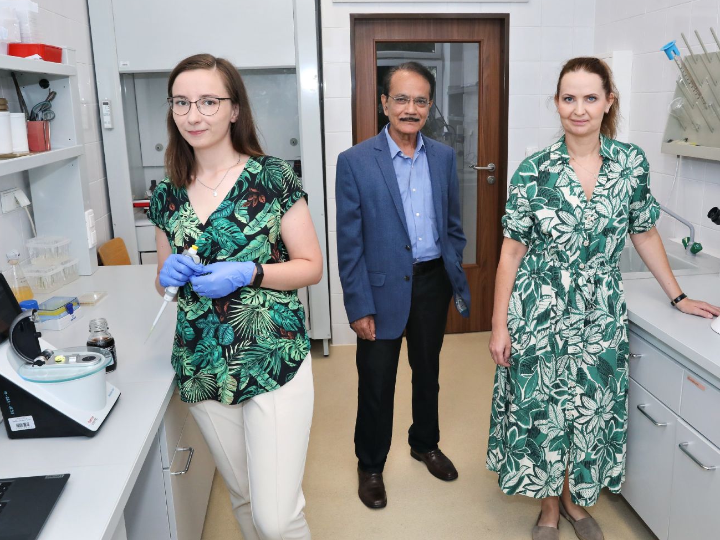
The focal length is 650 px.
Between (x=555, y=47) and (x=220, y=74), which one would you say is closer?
(x=220, y=74)

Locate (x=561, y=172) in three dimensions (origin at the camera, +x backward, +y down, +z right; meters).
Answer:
(-1.88, -0.29, 0.59)

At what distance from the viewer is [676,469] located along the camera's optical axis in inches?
74.1

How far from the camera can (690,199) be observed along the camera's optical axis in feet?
9.32

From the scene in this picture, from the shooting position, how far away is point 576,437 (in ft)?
6.60

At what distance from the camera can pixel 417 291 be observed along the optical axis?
2314mm

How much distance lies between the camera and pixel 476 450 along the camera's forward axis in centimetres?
281

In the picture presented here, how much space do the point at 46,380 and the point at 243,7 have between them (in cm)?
260

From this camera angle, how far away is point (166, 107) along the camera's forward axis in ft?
12.6

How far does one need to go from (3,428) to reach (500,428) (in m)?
1.44

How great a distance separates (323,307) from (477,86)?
1.65m

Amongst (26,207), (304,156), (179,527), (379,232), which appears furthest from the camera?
(304,156)

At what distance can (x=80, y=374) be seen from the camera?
1426 mm

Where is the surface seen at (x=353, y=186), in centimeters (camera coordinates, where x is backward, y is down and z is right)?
(-219, -28, -2)

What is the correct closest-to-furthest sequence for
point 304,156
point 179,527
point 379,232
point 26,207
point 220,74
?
point 220,74
point 179,527
point 379,232
point 26,207
point 304,156

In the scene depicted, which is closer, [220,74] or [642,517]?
[220,74]

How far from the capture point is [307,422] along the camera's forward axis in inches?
66.7

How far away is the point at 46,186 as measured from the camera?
2714 mm

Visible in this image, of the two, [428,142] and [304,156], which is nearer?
[428,142]

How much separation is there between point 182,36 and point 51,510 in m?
2.83

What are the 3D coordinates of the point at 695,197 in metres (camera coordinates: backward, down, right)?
(-2.80, -0.32, 1.49)

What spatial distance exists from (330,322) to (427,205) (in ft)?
5.85

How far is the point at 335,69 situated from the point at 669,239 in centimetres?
204
